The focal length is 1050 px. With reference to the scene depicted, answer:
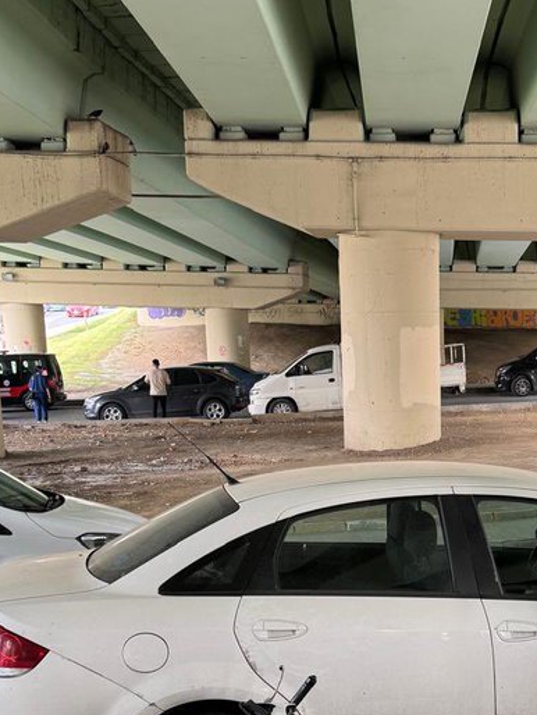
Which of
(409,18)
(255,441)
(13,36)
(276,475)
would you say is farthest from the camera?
(255,441)

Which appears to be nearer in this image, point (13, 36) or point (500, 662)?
point (500, 662)

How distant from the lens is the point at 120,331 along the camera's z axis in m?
82.4

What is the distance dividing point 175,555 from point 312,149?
44.2ft

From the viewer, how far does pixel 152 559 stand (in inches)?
166

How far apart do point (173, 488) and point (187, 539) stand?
450 inches

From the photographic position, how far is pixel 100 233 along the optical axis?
32.2 metres

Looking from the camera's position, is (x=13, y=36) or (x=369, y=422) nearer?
(x=13, y=36)

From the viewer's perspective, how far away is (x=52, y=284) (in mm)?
44711

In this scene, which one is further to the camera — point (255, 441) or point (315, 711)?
point (255, 441)

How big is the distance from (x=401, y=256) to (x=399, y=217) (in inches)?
26.1

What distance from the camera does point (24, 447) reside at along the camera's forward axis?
73.8 feet

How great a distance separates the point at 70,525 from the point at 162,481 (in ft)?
31.0

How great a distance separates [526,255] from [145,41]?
25.4 m

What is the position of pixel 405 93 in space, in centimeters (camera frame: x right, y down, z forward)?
(187, -346, 1478)

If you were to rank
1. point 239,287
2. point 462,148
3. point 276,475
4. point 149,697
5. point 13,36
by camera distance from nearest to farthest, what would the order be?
1. point 149,697
2. point 276,475
3. point 13,36
4. point 462,148
5. point 239,287

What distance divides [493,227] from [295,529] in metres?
13.5

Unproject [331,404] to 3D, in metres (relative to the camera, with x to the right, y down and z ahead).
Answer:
(1.73, 1.29, 28.81)

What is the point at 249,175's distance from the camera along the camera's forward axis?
1719 cm

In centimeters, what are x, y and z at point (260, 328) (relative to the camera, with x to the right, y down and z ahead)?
(-33, -141, 5919)

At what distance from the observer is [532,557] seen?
430cm

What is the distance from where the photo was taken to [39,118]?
16.4 m

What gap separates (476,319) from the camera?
184 feet
